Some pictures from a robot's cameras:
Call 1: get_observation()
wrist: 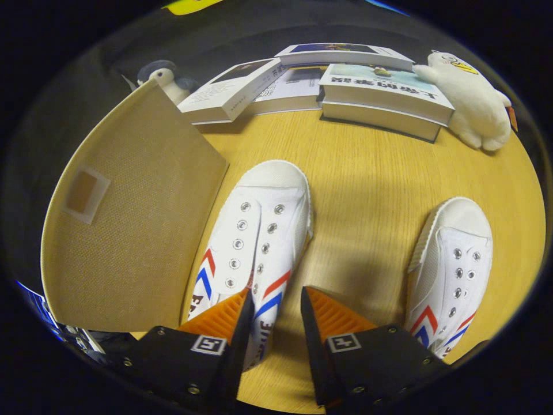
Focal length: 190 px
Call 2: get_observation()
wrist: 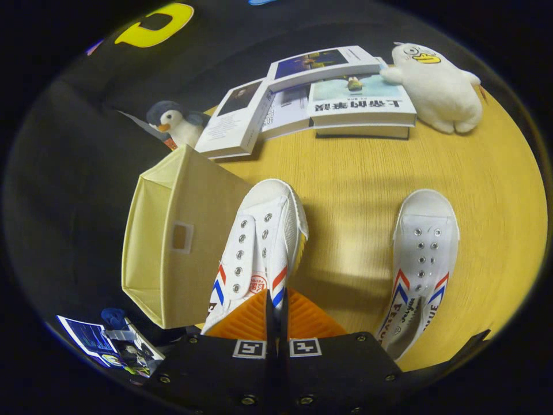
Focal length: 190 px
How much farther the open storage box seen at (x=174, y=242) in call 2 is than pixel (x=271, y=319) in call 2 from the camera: 9.4 cm.
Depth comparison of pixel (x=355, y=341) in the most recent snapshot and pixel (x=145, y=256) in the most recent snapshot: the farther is pixel (x=145, y=256) in the most recent snapshot.
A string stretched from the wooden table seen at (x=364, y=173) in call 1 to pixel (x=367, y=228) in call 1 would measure 7.2 cm.
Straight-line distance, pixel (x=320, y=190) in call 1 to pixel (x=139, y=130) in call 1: 18.8 cm.
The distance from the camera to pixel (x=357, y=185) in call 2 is 26.4 cm.
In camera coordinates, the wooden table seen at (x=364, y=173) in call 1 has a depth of 19.0 cm.
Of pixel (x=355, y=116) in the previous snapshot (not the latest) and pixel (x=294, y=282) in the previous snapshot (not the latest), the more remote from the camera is pixel (x=355, y=116) in the previous snapshot (not the latest).
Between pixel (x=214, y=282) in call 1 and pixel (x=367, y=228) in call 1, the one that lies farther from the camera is pixel (x=367, y=228) in call 1.
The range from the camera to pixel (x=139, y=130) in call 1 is 11.3 cm.
